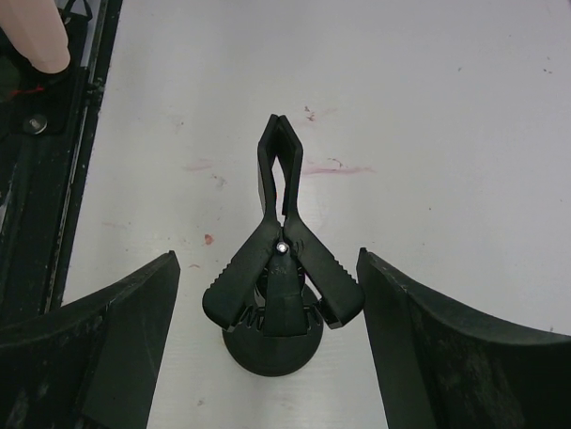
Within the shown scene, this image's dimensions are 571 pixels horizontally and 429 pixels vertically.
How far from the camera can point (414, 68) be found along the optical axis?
20.93 inches

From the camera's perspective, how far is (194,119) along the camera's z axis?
1.603ft

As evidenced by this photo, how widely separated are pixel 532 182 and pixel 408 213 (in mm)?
175

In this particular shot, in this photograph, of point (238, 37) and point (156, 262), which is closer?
point (156, 262)

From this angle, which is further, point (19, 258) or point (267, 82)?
point (267, 82)

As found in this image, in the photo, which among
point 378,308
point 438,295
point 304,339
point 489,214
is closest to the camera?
point 438,295

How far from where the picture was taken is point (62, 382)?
2.79 inches

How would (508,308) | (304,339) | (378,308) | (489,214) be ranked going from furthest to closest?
1. (489,214)
2. (508,308)
3. (304,339)
4. (378,308)

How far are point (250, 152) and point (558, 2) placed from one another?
1.836 ft

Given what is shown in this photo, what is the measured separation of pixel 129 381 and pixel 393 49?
1.853 ft

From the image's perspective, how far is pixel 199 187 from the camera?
0.46m

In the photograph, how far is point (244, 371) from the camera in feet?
1.28

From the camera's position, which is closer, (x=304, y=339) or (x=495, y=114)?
(x=304, y=339)

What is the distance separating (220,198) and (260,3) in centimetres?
32.8

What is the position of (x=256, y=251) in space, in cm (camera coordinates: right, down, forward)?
(-0.9, 1.2, 12.2)

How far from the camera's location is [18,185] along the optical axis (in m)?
0.45

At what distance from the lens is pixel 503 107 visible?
51.5 cm

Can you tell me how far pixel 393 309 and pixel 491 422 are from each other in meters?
0.04

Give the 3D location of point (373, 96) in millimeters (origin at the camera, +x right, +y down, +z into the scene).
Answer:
(122, -164, 512)

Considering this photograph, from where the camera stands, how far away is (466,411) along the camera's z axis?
0.07 metres

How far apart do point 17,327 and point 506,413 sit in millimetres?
96

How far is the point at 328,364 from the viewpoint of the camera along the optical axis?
394 millimetres

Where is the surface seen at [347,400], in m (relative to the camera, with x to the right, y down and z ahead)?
(0.064, 0.193, 0.383)
